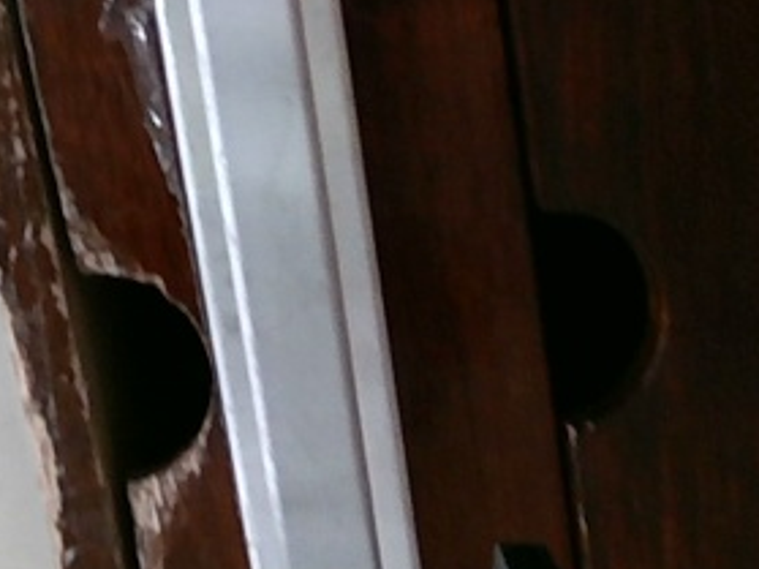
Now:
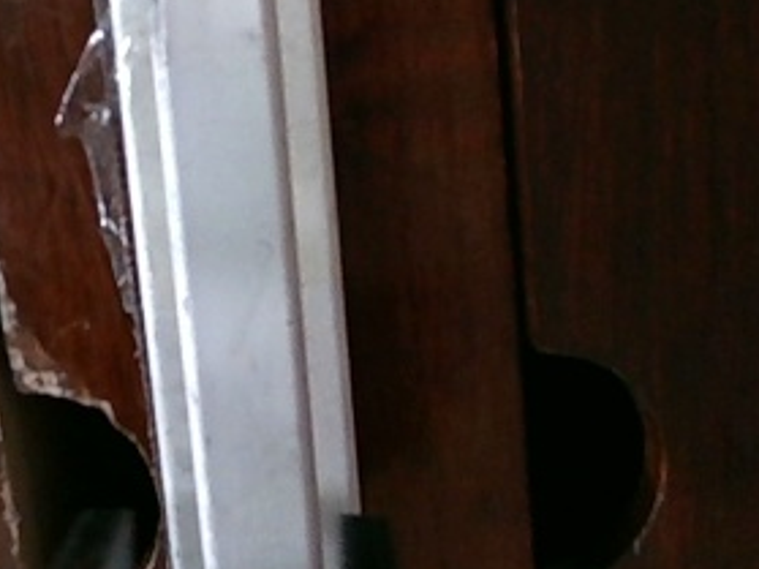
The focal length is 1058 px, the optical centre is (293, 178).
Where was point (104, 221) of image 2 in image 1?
[147, 113]
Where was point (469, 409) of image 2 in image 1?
[484, 267]
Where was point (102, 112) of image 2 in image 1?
[139, 16]
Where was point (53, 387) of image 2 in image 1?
[110, 267]
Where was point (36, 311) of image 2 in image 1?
[92, 198]
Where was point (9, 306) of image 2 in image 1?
[68, 195]
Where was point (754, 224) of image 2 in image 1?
[734, 83]
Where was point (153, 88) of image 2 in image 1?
out of view
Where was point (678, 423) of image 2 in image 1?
[676, 270]
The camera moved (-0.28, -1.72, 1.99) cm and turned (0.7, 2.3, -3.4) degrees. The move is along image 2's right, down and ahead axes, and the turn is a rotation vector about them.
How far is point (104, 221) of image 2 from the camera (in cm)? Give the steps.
In image 1: (147, 113)
Lens distortion: small
Corrected for the turn = (147, 113) rotated by (-0.7, -2.3, 3.4) degrees = (107, 116)
Shift in y = 116 - 221 = -105 px
Pixels from centre = 116 - 178 = -62 px
Depth = (focal length * move down - pixels from centre * move ahead) / shift = (1058 * (-1.72) - (-62) * 1.99) / (-105) = (-1819.76 - (-123.38)) / (-105) = -1696.38 / (-105) = 16.2 cm
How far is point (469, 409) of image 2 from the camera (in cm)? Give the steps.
In image 1: (484, 267)
Lens distortion: small
Corrected for the turn = (484, 267) rotated by (-0.7, -2.3, 3.4) degrees = (435, 289)
Shift in y = 289 - 409 = -120 px
Pixels from centre = 289 - 178 = 111 px
Depth = (focal length * move down - pixels from centre * move ahead) / shift = (1058 * (-1.72) - 111 * 1.99) / (-120) = (-1819.76 - 220.89) / (-120) = -2040.65 / (-120) = 17.0 cm
